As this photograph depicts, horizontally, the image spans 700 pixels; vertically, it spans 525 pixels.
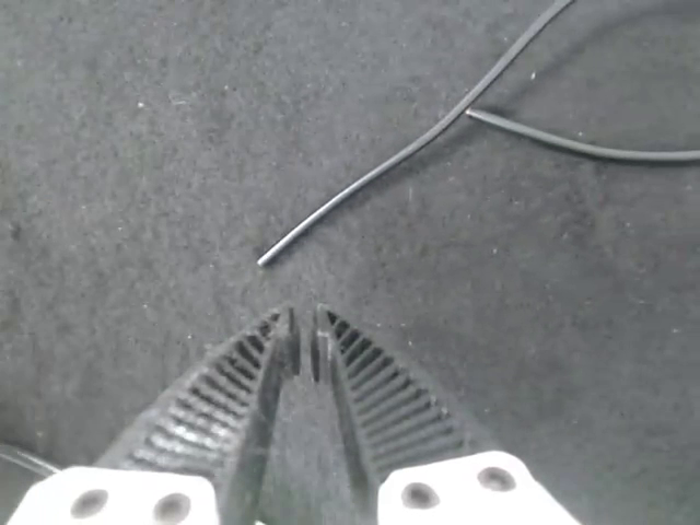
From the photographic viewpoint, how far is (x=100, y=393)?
0.549ft

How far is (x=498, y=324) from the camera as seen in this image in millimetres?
137

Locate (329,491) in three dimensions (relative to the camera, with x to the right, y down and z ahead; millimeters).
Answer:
(-4, 70, 147)

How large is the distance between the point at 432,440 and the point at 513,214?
0.243 feet

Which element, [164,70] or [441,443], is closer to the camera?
[441,443]

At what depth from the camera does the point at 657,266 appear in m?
0.13

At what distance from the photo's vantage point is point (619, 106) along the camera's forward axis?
0.13m

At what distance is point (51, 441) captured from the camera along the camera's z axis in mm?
171

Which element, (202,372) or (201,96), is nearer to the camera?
(202,372)

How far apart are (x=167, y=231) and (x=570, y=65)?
0.13m

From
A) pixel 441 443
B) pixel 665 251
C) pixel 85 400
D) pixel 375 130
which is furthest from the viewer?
pixel 85 400

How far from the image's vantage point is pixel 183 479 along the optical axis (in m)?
0.07

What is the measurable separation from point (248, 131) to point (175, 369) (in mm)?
80

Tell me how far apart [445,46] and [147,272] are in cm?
11.7

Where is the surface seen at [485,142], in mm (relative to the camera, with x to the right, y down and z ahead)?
(40, -32, 140)

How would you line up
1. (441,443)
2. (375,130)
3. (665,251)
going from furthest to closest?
(375,130), (665,251), (441,443)

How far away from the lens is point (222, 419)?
0.09m

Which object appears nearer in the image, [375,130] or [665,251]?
[665,251]

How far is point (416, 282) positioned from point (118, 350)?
0.332 feet

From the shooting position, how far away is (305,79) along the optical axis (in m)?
0.15

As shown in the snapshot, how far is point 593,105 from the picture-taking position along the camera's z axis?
0.13 m

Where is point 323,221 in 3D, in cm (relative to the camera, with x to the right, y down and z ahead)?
(-0.6, -1.0, 15.1)

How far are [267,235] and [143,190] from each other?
0.153 feet
